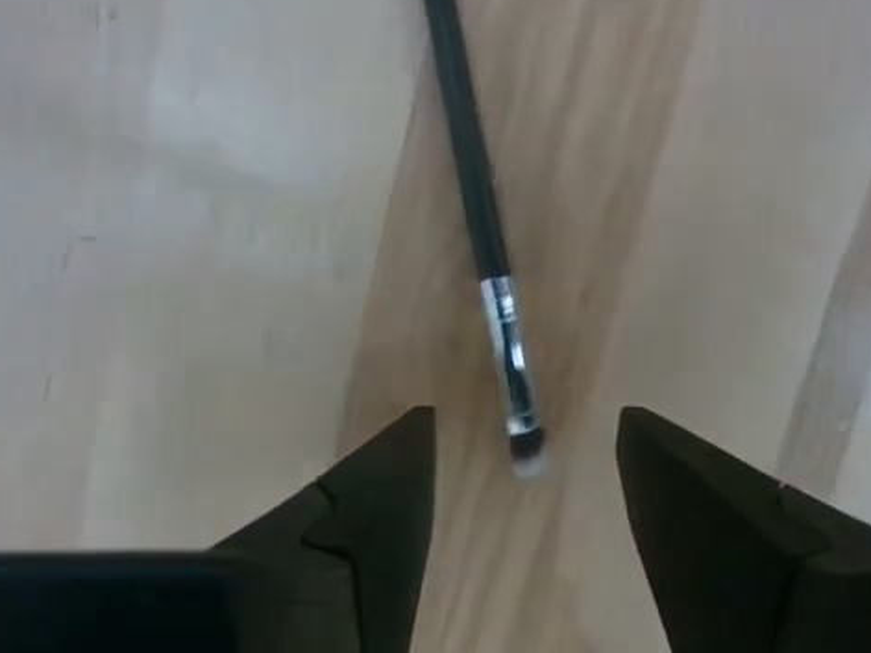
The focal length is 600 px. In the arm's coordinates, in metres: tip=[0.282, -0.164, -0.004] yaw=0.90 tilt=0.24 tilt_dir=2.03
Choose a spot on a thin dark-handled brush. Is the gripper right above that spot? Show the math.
Thin dark-handled brush: at (474, 172)
Spot straight below the gripper: (530, 415)
Gap right in the image ~ -0.012 m
Gap up in the image ~ 0.047 m
Image right, in the arm's axes = (cos(yaw), sin(yaw)) = (cos(0.90), sin(0.90)) = (0.622, 0.783)
Image up, in the arm's axes = (-sin(yaw), cos(yaw)) = (-0.783, 0.622)
Move = gap right * image right + gap up * image up = -0.012 * (0.622, 0.783) + 0.047 * (-0.783, 0.622) = (-0.044, 0.020) m
New position = tip + move = (0.282, -0.164) + (-0.044, 0.020) = (0.238, -0.144) m
Distance to move = sqrt((-0.044)**2 + 0.020**2) = 0.048 m
Lined up (within 0.02 m)? 0.048 >= 0.02, so no
